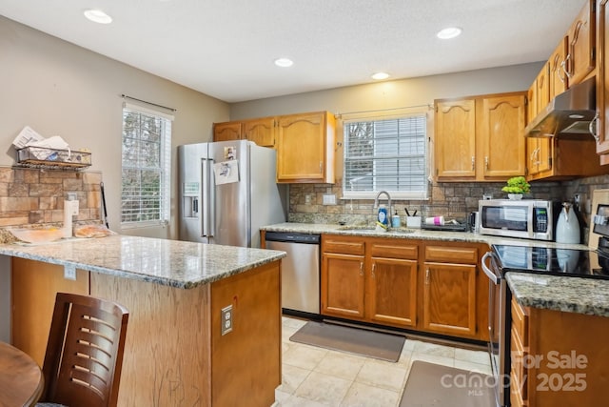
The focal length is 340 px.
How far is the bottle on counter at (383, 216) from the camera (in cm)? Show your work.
Endpoints: (384, 205), (384, 227)
True size ≈ 22.9 cm
Apparent size = 227 − 205 = 22 px
Depth = focal length × true size / apparent size = 340 × 22.9 / 22 = 353.9 cm
